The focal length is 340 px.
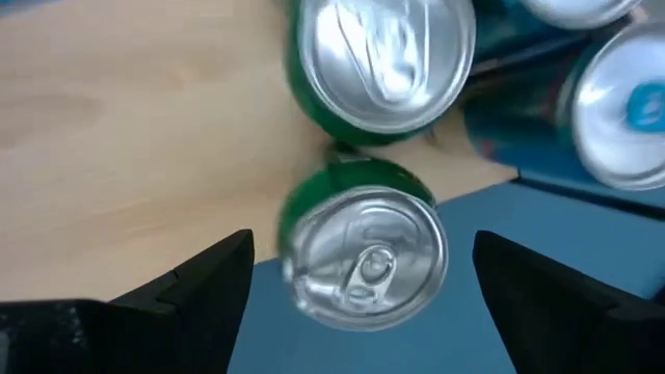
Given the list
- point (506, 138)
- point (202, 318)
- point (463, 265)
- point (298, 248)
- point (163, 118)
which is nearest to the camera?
point (202, 318)

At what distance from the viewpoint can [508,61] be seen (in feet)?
0.410

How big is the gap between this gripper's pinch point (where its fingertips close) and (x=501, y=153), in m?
0.078

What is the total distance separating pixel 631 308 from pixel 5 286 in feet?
1.024

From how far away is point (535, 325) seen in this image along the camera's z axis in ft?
0.261

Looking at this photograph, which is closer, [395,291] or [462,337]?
[395,291]

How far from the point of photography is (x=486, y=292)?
0.325ft

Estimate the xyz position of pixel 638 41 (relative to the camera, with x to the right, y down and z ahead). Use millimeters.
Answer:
(85, -42, 95)

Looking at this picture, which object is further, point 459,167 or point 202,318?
point 459,167

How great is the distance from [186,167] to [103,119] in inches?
2.23

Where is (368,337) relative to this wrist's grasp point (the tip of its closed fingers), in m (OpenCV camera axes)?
(0.017, 0.109, 0.180)

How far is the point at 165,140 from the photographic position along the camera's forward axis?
20.9 centimetres

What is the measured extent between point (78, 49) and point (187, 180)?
9.8 centimetres

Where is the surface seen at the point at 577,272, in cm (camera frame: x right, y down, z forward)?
(5.7, 2.0, 7.9)

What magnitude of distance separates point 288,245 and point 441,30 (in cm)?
7.9

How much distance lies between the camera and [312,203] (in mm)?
106

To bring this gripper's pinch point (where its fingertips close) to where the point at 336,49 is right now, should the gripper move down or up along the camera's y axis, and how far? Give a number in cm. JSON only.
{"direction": "up", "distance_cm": 6.0}

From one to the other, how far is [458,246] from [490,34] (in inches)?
8.12

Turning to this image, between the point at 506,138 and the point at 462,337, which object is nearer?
the point at 506,138

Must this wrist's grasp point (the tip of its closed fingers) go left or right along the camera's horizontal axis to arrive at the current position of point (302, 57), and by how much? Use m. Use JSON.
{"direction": "left", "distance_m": 0.020}

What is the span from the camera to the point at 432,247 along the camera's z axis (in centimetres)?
10.3

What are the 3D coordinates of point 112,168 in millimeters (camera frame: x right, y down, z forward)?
(-140, -13, 210)

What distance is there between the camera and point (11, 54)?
19.5cm

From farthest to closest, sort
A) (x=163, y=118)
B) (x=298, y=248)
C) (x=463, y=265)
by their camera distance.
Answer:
(x=463, y=265) > (x=163, y=118) > (x=298, y=248)

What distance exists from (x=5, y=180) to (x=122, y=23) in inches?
4.76

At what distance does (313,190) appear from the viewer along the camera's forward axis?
11.4cm

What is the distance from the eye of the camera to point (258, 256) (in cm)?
22.5
